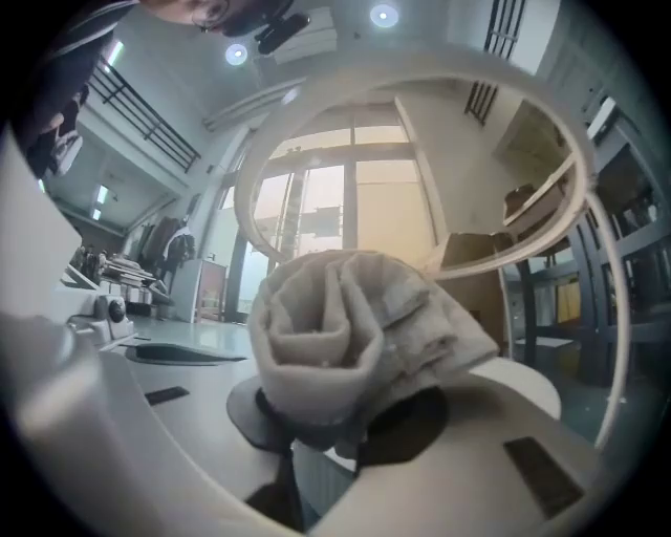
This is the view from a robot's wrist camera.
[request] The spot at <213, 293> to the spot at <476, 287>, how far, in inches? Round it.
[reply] Around 103 in.
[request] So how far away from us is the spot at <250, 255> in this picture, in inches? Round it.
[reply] Around 84 in.
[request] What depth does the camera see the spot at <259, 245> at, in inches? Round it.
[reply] Around 11 in.
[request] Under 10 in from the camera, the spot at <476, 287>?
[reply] No.
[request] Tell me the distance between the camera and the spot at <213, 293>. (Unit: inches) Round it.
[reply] Around 71 in.
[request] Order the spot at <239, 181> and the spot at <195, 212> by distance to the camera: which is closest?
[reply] The spot at <239, 181>.
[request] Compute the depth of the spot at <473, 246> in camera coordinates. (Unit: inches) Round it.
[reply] Around 25 in.
